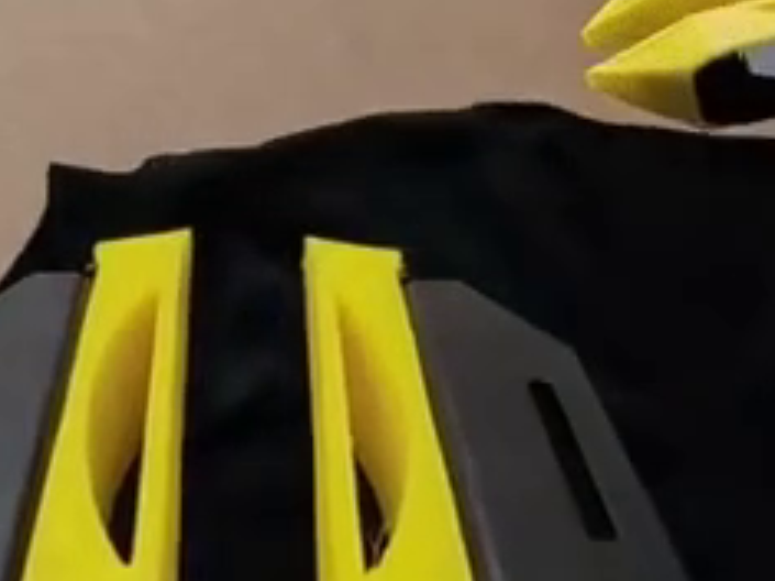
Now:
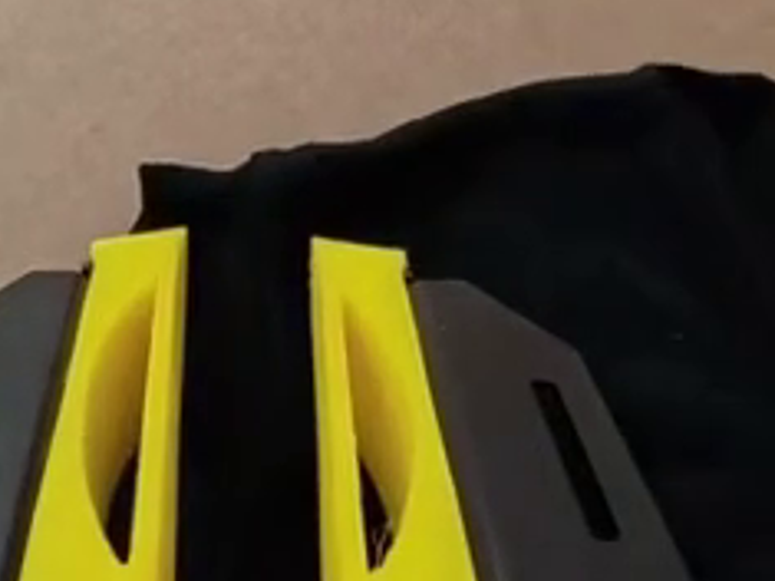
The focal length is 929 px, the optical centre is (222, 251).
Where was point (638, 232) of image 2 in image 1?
[462, 218]
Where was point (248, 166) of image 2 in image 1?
[145, 169]
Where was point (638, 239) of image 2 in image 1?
[463, 224]
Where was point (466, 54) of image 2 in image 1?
[309, 79]
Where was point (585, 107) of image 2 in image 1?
[412, 117]
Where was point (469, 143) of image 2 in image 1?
[317, 149]
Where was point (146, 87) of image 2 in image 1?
[34, 109]
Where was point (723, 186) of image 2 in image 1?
[532, 178]
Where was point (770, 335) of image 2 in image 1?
[580, 297]
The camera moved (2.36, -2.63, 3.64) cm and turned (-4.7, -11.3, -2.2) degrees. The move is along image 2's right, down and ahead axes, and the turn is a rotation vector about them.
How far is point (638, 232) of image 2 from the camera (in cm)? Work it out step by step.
In image 1: (462, 218)
Lens distortion: too large to triangulate
Estimated depth ≈ 25.3 cm
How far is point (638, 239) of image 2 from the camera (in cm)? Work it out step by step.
In image 1: (463, 224)
Lens distortion: too large to triangulate
Estimated depth ≈ 25.2 cm
